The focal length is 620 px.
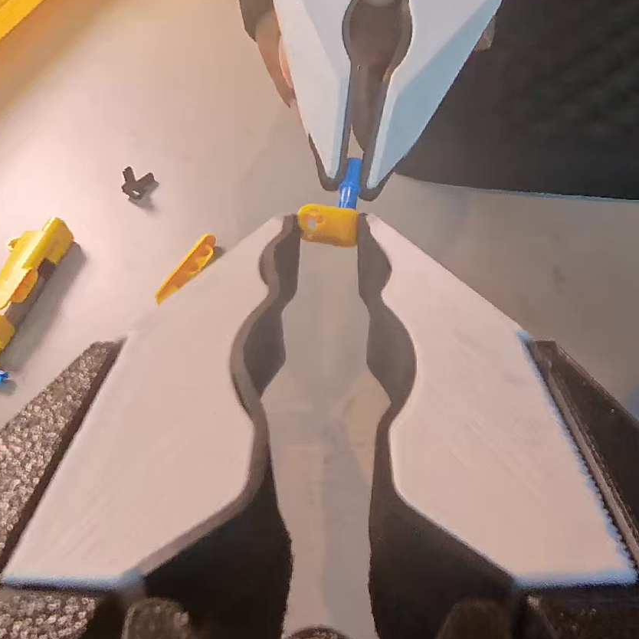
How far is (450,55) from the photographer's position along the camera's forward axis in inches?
6.09

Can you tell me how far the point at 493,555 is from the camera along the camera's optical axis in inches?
2.64

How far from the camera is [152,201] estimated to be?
278 millimetres

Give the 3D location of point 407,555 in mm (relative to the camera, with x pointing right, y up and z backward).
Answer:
(11, -27, -74)

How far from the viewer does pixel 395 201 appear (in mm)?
263

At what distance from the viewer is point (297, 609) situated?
0.607 feet

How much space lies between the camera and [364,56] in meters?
0.221

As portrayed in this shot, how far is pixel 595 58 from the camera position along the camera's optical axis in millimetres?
267

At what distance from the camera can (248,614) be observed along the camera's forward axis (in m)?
0.185

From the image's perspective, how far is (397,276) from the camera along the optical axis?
11.1 centimetres
